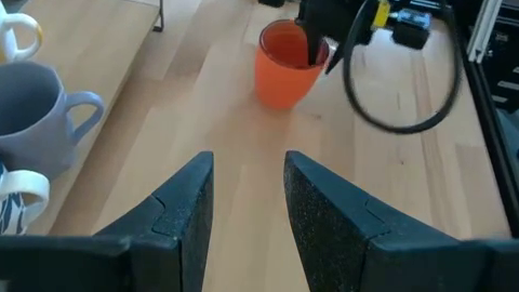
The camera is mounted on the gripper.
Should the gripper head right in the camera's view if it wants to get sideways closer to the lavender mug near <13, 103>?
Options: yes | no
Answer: no
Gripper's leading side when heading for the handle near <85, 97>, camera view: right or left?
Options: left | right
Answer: left
